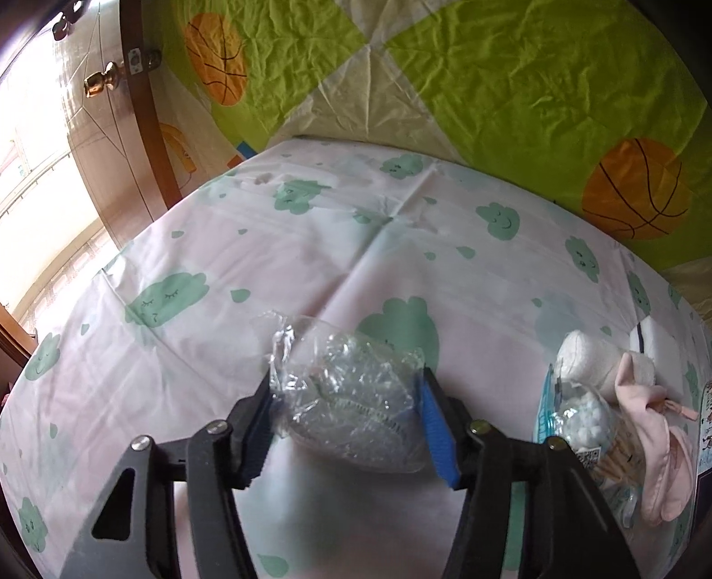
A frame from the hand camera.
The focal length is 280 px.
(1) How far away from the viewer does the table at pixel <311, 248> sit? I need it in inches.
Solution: around 7.1 inches
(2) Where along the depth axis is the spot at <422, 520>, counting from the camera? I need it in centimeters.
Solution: around 8.0 centimeters
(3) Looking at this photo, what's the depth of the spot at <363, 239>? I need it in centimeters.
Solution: around 18.8 centimeters
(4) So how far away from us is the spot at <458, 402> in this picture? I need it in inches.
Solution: around 3.5 inches
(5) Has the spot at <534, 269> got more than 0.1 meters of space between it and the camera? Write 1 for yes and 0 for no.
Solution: 1
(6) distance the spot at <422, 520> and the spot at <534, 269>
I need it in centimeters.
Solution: around 18.4 centimeters
